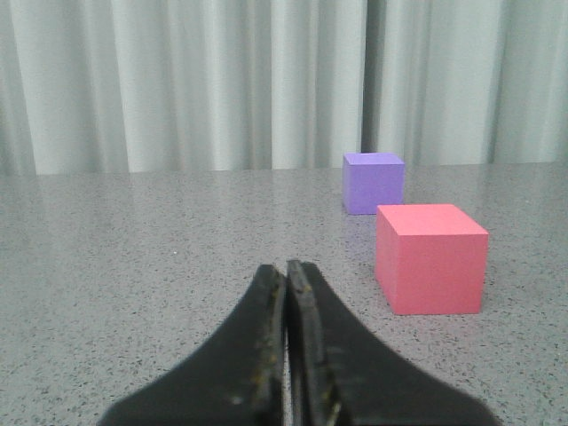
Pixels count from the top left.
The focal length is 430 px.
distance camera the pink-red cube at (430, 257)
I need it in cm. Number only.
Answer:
29.0
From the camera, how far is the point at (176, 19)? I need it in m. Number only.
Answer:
0.661
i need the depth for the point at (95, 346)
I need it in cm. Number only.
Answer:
27.6
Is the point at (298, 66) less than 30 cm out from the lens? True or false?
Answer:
false
